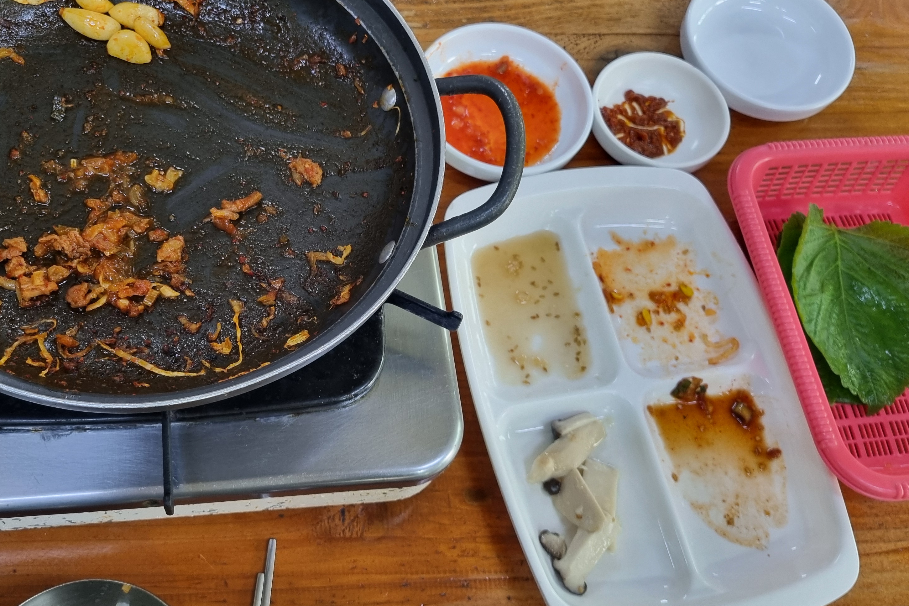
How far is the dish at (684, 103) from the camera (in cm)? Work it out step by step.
Edges: (594, 112), (729, 111)
Actual size ≈ 8.8 cm
Size in the image = √((729 − 594)² + (112 − 111)²) = 135 px
Focal length ≈ 950 px
Distance from the camera = focal length × actual size ÷ size in the image = 950 × 8.8 ÷ 135 = 61.9 cm
